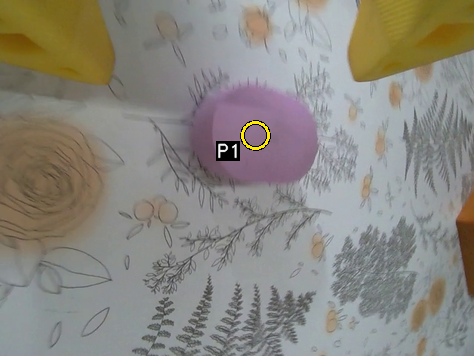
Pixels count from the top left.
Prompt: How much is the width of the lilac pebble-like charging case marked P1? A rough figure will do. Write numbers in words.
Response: four centimetres

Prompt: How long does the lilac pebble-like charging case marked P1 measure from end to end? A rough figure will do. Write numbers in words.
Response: six centimetres

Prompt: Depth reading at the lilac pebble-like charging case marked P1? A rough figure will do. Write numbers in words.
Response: twelve centimetres

